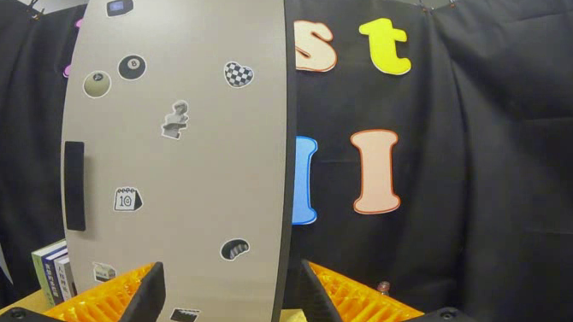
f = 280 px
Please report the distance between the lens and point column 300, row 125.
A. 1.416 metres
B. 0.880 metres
B
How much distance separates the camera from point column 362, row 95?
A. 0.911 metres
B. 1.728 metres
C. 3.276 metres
A
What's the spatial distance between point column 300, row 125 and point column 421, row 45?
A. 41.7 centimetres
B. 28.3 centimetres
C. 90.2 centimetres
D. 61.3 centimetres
D
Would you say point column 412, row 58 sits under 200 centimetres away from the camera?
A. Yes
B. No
A
